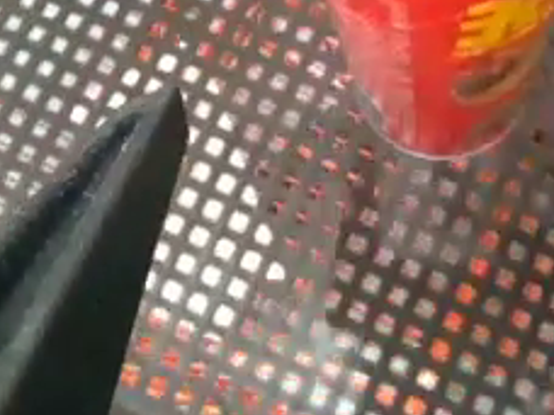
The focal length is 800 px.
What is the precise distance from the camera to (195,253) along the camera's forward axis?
0.932 feet

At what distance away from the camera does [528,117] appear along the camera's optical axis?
26.4 cm

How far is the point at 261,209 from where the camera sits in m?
0.281

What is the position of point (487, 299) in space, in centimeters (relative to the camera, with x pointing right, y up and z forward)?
(7.1, -3.1, 26.4)

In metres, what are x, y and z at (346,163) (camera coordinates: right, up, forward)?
(0.025, 0.015, 0.275)

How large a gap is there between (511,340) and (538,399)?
0.021 metres

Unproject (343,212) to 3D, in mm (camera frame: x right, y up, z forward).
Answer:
(24, -1, 275)

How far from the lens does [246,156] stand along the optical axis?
28.3 centimetres

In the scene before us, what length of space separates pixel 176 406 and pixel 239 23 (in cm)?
13.3

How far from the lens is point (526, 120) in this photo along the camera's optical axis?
0.265m

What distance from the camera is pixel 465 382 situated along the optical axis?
0.263 meters

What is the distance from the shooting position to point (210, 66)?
0.941ft

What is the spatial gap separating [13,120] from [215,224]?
0.082 meters

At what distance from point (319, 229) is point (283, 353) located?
43 mm

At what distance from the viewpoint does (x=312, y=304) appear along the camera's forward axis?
275mm

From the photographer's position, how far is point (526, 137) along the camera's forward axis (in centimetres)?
26.4
